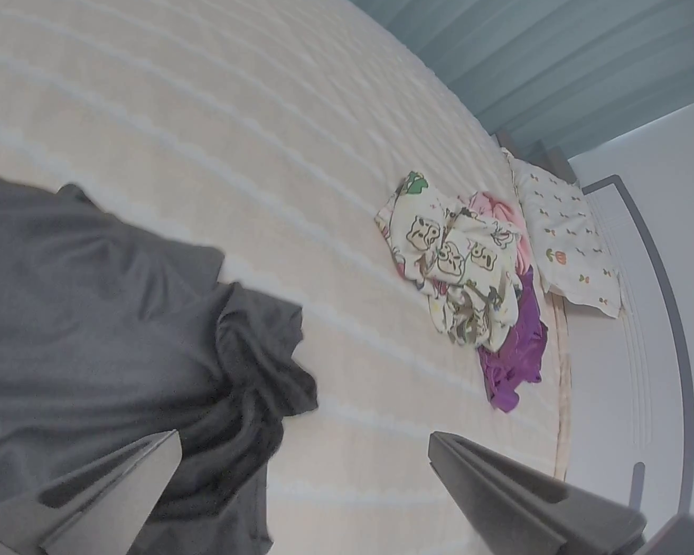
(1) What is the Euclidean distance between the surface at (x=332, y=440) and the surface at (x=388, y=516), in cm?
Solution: 12.2 centimetres
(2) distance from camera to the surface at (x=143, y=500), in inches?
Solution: 2.1 inches
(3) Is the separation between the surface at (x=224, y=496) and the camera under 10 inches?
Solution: yes
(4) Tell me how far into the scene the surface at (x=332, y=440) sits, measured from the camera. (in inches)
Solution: 8.5 inches
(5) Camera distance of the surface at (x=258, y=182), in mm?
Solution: 247 millimetres
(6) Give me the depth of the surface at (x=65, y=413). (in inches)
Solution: 3.6 inches
